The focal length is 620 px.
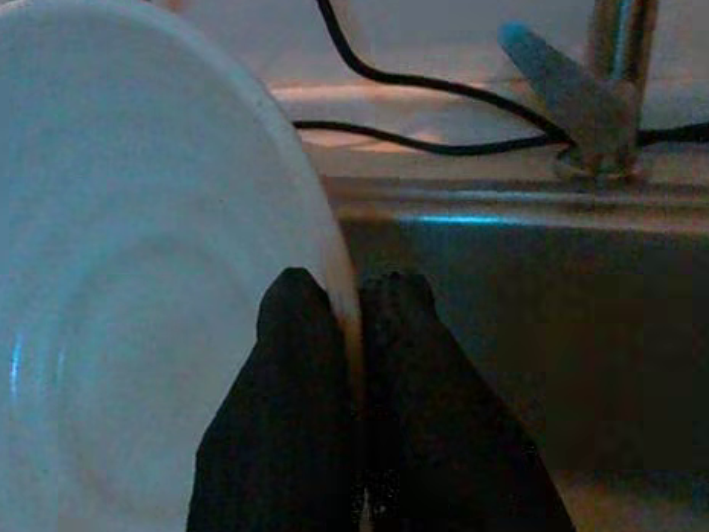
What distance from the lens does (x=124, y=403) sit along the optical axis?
14.8 cm

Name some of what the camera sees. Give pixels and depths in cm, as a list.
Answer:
- faucet (615, 51): 28.8 cm

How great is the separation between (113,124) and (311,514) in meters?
0.10

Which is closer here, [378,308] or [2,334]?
[378,308]

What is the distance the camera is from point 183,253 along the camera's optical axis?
0.463ft

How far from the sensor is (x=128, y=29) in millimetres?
107

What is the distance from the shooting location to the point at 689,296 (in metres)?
0.29

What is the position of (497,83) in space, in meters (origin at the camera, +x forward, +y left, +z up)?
(0.356, -0.082, 0.105)

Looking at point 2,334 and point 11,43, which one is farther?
point 2,334

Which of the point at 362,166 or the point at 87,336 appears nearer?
the point at 87,336

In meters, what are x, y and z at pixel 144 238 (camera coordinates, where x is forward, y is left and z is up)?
(0.145, 0.052, 0.007)

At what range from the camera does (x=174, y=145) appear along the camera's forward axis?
0.13 m

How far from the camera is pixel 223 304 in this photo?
137mm

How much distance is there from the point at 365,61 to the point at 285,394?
0.33m

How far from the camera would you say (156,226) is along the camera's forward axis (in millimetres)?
143

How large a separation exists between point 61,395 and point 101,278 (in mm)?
33

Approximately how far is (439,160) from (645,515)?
0.727ft

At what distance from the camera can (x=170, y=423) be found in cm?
14.2
